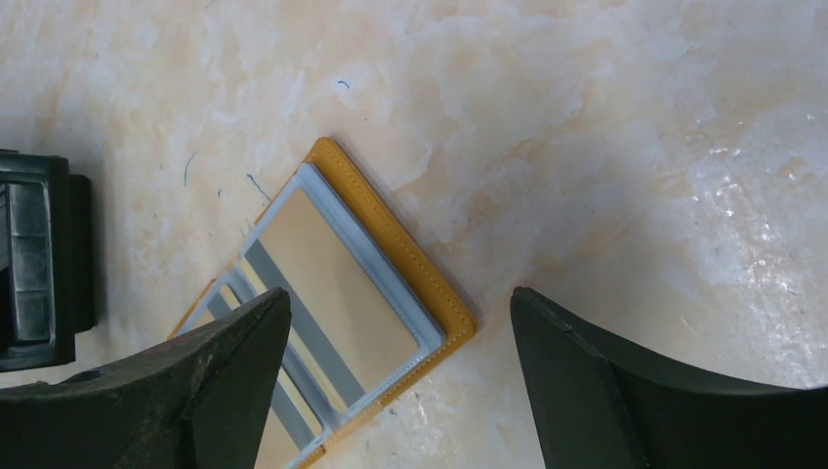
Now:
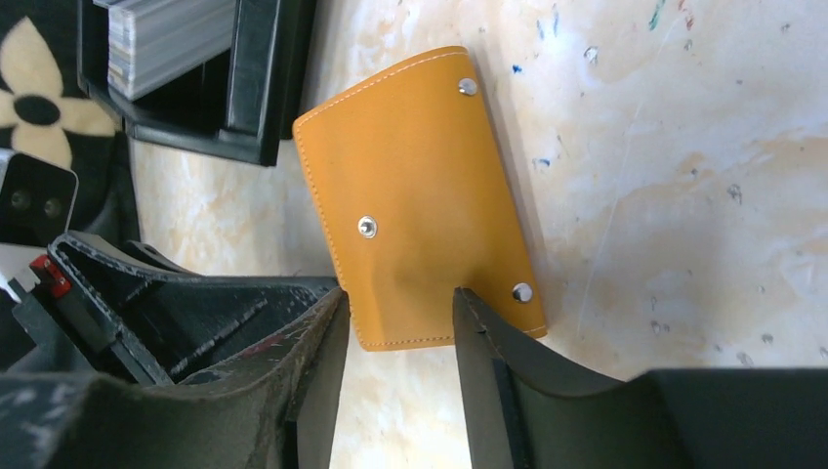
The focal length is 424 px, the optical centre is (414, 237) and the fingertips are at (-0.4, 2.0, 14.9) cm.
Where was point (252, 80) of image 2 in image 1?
[36, 298]
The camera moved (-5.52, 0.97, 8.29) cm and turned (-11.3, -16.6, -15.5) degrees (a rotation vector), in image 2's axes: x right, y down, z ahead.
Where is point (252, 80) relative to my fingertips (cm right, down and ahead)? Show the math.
Same point in image 1: (36, 298)
Lens distortion: small
With the camera's turn undone = (36, 298) rotated by (11.3, 16.6, 15.5) degrees = (220, 140)
Disparity in y = 140 - 80 = 60 px
Pixels from centre = 140 - 237 = -97 px
Depth = (focal length × move down - pixels from centre × move ahead) / disparity = (424 × 0.97 - (-97) × 8.29) / 60 = (411.28 - (-804.13)) / 60 = 1215.41 / 60 = 20.3 cm
Right of the camera = (x - centre x) × depth / focal length = (252 - 414) × 20.3 / 424 = -7.8 cm
Down from the camera = (y - centre y) × depth / focal length = (80 - 237) × 20.3 / 424 = -7.5 cm
From the fingertips = (right, down, depth) - fingertips = (-7.8, -7.5, 20.3) - (-0.4, 2.0, 14.9) = (-7.4, -9.5, 5.4) cm
Is that point where the fingertips would close? no
